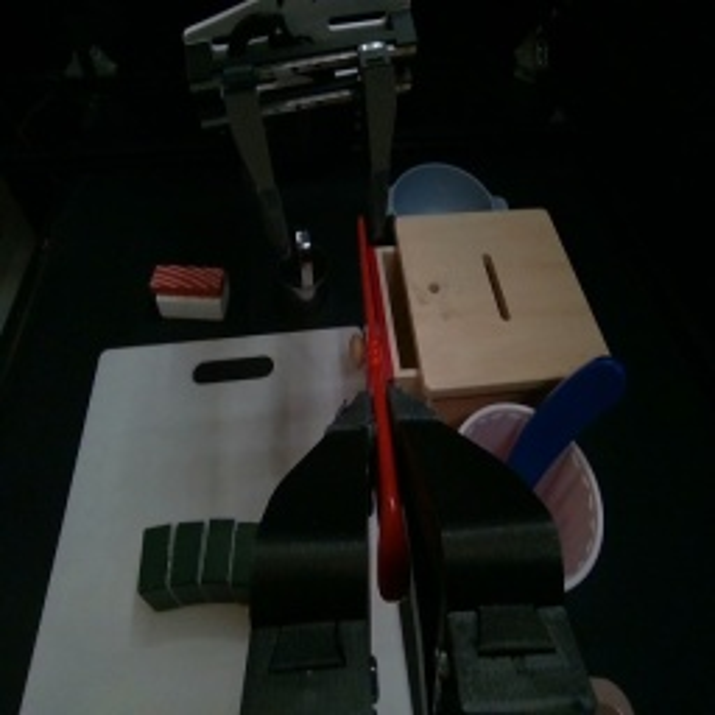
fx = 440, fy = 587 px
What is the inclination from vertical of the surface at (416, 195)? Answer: 26°.
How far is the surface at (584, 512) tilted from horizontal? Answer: 76°.
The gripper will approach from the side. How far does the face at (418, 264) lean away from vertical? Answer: 86°.
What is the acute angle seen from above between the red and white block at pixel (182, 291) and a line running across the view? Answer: 1°.
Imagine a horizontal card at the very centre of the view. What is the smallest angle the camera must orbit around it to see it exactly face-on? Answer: 39°.
